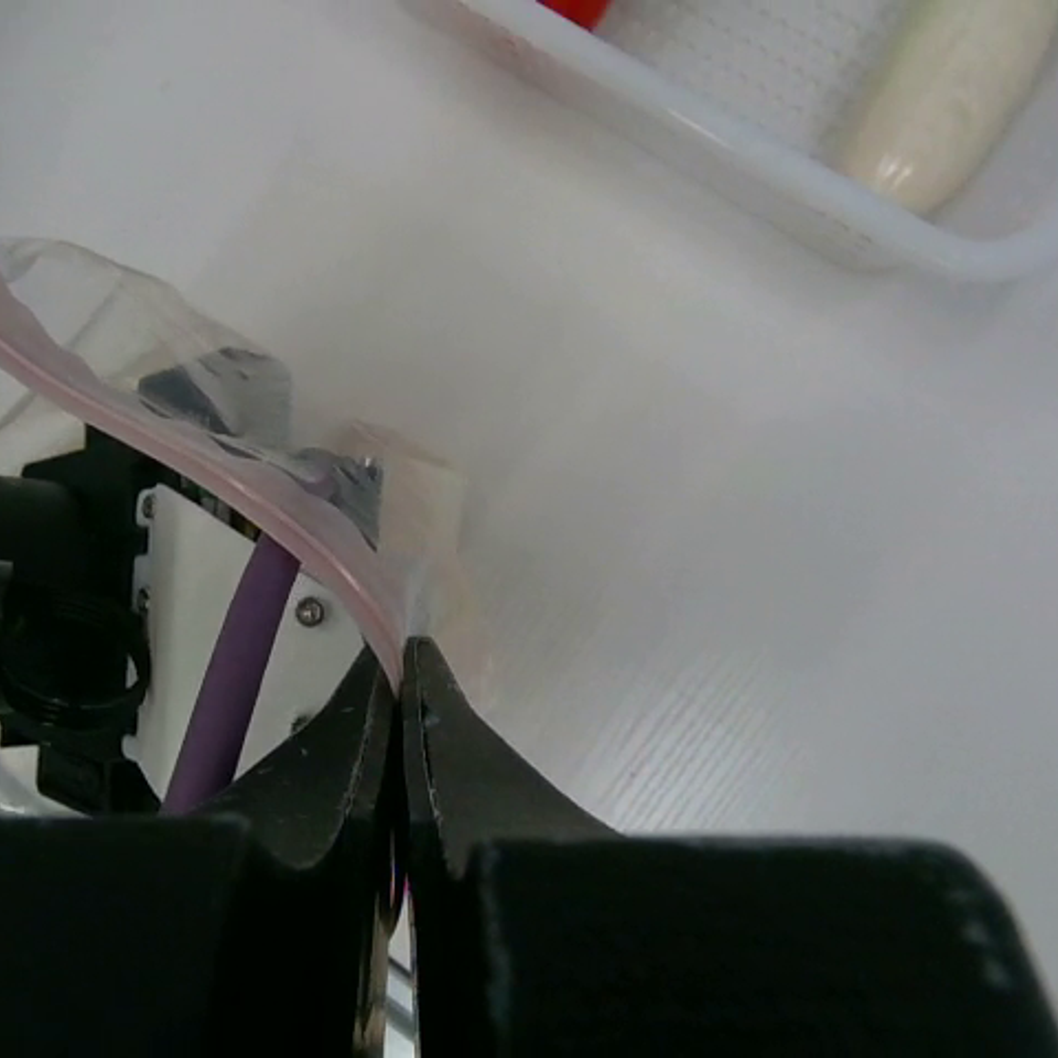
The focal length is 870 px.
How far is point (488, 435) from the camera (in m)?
0.40
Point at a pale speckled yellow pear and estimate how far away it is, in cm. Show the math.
Location: (962, 65)
Edge pixels: (886, 55), (1010, 117)
Apparent span = sqrt((1010 - 886)**2 + (117 - 55)**2) = 139 px
Physical span ~ 5.4 cm
Distance from the camera = focal length * physical span / apparent span = 870 * 5.4 / 139 = 33.8 cm
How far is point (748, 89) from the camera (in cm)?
39.6
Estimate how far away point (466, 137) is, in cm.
41.4
